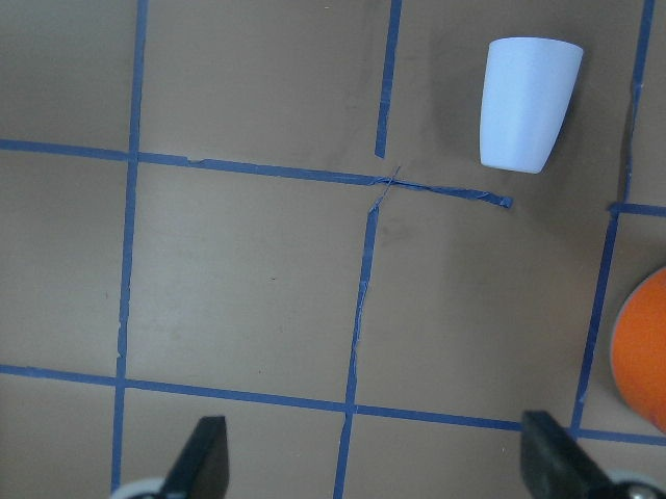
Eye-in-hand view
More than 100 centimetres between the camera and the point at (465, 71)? no
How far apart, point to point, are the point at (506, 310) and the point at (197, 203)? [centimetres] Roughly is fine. ~33 centimetres
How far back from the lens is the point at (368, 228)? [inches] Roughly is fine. ~19 inches
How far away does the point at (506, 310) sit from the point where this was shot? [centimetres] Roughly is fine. ~49 centimetres
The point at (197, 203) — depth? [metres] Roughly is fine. ~0.48 metres
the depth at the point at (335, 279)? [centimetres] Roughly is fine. ~49 centimetres
